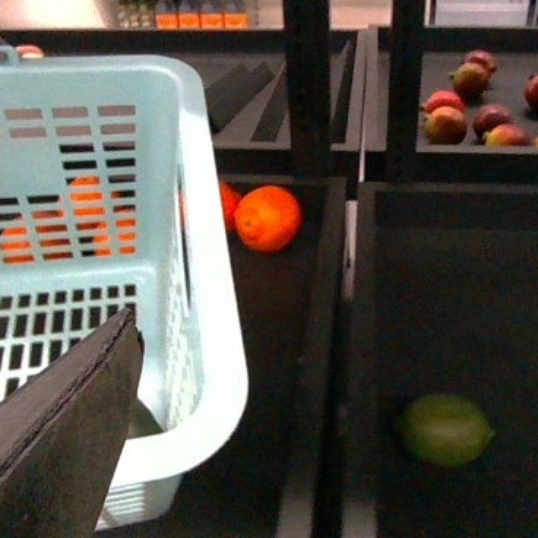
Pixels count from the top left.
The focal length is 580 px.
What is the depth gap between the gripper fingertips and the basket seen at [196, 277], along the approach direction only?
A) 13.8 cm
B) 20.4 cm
A
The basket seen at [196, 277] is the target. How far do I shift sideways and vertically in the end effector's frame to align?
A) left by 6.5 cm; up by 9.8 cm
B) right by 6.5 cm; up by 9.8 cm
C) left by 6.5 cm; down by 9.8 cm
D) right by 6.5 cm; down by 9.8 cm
C
